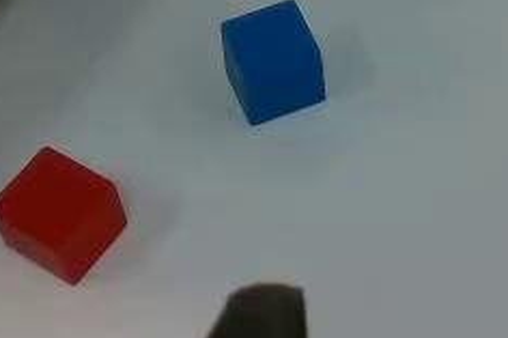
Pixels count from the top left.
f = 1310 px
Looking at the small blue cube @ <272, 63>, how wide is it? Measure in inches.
about 1.4 inches
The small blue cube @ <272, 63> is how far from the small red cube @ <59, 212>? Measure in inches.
about 3.4 inches
